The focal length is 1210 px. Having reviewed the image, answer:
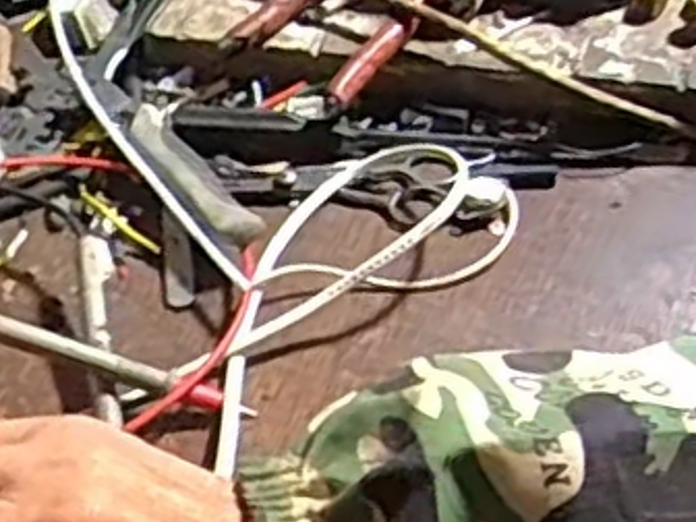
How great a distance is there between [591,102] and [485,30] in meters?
0.069

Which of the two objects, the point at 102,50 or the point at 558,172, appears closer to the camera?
the point at 558,172

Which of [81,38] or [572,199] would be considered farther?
[81,38]

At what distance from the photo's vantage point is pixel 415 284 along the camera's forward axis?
1.597 ft

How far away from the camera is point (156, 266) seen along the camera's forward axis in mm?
501

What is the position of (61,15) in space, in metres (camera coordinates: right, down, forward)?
(-0.147, -0.126, 0.617)

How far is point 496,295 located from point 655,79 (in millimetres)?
132

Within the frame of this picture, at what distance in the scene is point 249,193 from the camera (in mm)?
529

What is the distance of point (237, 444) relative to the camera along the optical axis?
430 millimetres

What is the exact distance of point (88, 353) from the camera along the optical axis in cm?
43.6

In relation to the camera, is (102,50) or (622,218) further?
(102,50)

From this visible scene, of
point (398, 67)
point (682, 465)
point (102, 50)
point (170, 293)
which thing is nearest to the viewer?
point (682, 465)

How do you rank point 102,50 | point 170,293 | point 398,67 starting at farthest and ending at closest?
point 102,50
point 398,67
point 170,293

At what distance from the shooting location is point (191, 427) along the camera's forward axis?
1.435 feet

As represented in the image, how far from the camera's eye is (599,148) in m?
0.536

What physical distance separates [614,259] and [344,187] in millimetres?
121

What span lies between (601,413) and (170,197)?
240 millimetres

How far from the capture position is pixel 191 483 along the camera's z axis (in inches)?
12.71

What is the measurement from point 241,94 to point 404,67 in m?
0.082

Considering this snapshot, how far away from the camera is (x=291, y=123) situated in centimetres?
54.3

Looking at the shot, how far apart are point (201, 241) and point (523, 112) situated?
161mm

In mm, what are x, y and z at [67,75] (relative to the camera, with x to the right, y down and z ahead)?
(-136, -90, 584)

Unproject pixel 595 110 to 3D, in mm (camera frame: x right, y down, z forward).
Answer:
(110, -67, 532)
